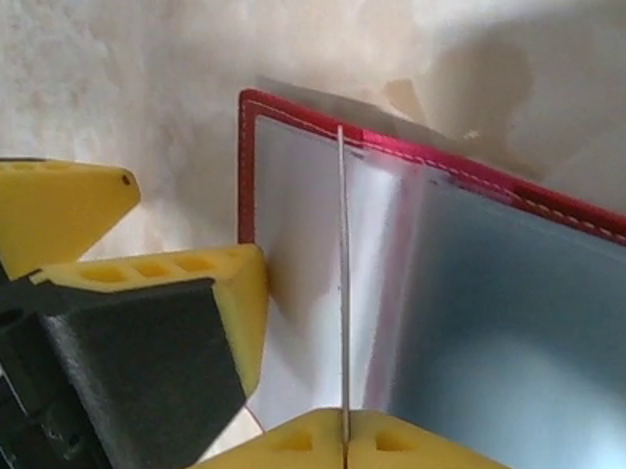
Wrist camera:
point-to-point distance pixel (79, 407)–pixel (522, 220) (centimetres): 10.1
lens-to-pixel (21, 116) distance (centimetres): 45.0
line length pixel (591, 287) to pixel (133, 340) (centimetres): 9.3
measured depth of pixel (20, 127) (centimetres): 45.8
